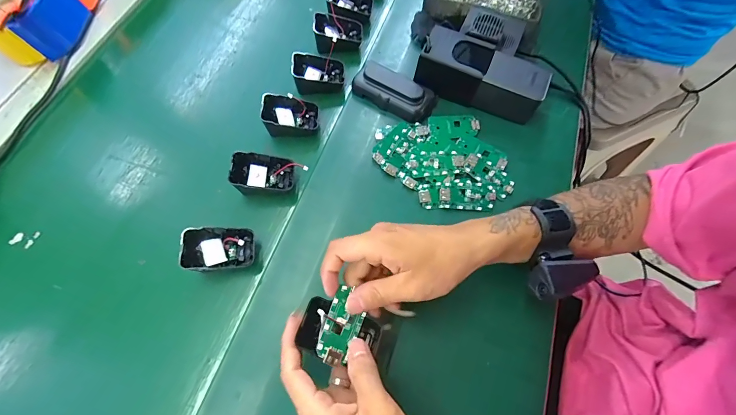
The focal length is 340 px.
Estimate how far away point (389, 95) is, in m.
0.424
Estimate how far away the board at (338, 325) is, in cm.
28.2
